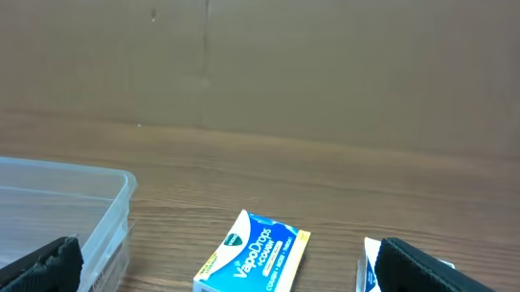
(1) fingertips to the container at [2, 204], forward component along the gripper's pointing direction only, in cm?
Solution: About 20.4 cm
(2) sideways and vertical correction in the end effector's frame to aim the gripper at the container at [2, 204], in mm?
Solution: 244 mm left, 131 mm down
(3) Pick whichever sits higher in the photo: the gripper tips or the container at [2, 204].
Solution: The container at [2, 204]
